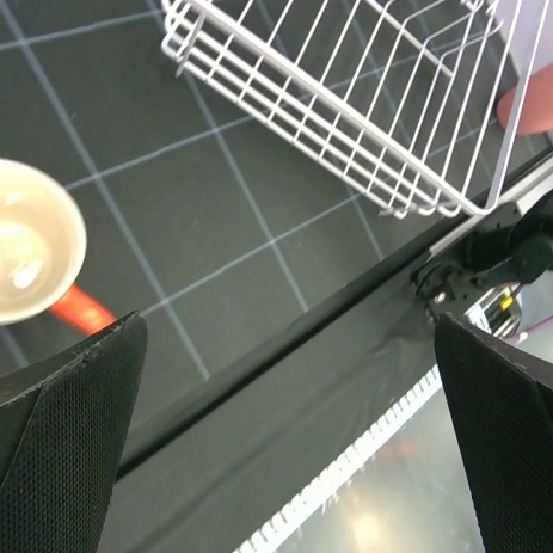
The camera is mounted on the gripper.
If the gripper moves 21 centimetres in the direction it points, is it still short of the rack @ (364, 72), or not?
Yep
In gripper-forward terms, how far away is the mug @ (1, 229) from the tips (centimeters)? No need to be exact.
14
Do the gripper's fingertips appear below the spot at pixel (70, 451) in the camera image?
Nope
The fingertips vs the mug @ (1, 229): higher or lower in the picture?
Lower
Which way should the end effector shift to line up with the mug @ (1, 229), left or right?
left
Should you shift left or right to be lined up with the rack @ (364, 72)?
right
